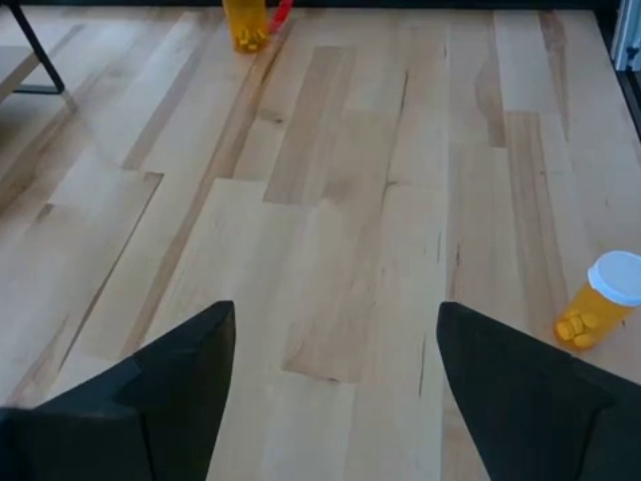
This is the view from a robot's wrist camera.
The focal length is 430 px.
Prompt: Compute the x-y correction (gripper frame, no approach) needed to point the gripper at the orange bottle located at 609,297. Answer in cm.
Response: right 13.1, down 3.4

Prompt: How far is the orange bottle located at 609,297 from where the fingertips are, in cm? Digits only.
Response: 15.7

